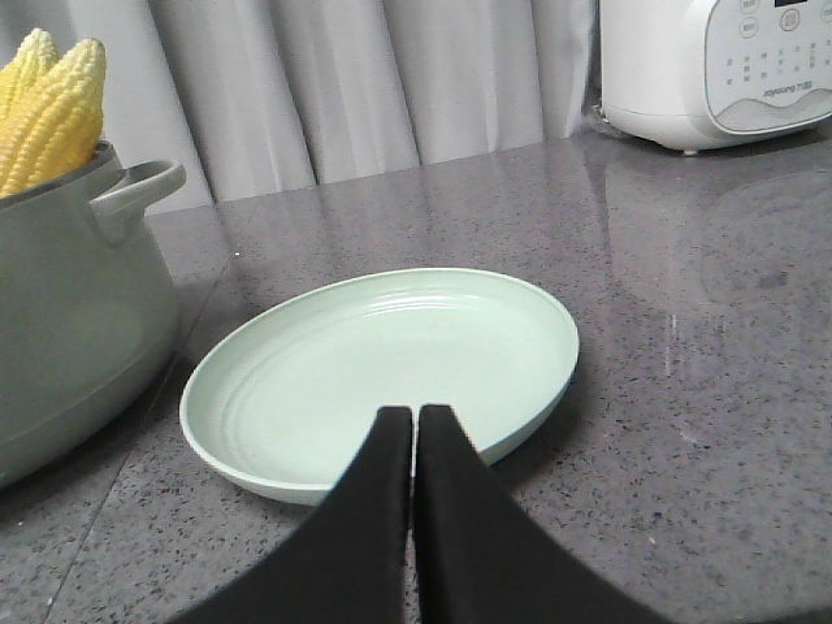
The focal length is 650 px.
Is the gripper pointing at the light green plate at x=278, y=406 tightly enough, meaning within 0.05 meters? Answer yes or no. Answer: no
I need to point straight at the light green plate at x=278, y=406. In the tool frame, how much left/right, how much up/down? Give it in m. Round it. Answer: left by 0.07 meters, down by 0.10 meters
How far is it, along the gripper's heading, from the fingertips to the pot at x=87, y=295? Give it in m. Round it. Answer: 0.20 meters
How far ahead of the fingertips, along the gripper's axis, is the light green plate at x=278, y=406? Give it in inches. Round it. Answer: 8 inches
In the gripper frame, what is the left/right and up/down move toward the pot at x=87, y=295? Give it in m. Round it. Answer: left by 0.16 meters, down by 0.04 meters
